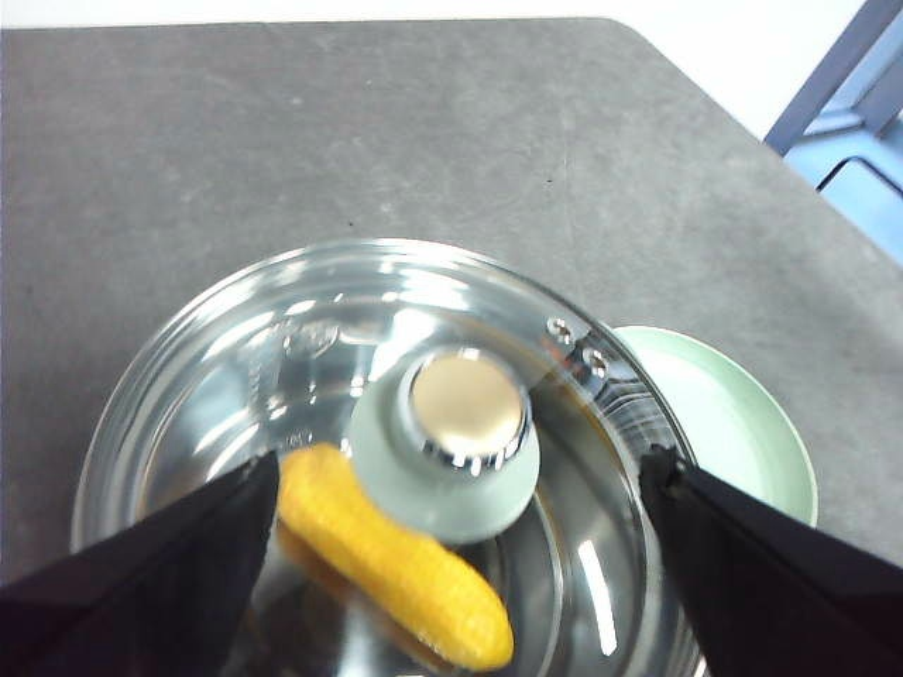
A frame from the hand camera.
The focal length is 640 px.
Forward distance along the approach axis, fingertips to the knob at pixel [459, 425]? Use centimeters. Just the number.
6.8
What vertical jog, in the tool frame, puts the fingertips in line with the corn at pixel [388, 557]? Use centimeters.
down 11.6
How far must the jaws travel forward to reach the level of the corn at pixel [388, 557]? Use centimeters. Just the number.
11.4
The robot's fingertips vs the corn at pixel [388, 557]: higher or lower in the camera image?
Higher.
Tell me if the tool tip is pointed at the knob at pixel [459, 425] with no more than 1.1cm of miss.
No.
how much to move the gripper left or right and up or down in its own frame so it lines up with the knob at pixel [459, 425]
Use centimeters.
left 0.1; down 2.6
